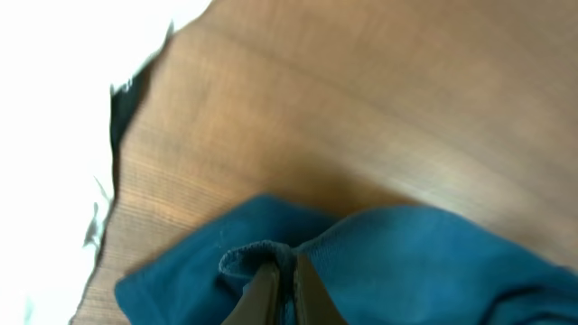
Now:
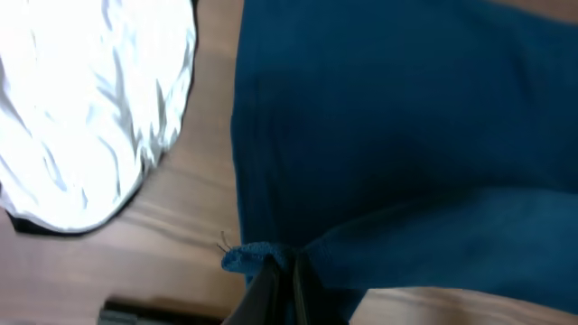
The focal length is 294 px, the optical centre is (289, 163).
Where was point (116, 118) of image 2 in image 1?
out of view
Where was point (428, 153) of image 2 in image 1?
out of view
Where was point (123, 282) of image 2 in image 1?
out of view
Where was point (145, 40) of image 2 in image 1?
[11, 205]
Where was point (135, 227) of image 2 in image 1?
out of view
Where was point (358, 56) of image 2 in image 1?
[353, 223]
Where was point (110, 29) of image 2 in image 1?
out of view
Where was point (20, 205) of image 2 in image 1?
out of view
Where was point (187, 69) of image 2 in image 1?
[91, 247]
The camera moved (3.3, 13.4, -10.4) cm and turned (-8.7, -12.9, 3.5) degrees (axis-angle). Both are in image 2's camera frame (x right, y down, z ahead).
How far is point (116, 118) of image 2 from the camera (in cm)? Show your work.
Match in image 1: out of view, so can't triangulate
Depth ≈ 30.9 cm
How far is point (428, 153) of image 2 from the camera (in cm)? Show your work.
Match in image 1: out of view, so can't triangulate
Depth ≈ 34.9 cm
